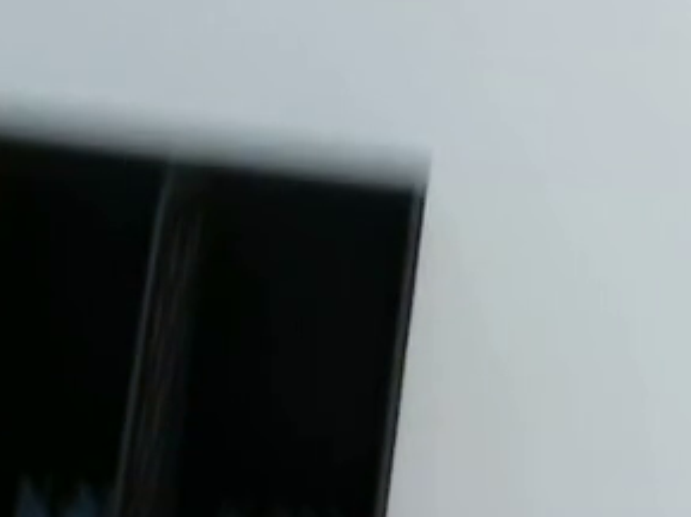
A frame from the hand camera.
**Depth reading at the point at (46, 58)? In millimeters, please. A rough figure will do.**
The depth is 593 millimetres.

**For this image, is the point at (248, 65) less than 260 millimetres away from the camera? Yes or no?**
No

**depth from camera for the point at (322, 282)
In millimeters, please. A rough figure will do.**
I'd estimate 554 millimetres.

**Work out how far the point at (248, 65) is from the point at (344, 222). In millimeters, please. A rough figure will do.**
About 84 millimetres.

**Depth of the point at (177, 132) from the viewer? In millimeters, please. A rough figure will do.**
It's 593 millimetres away.

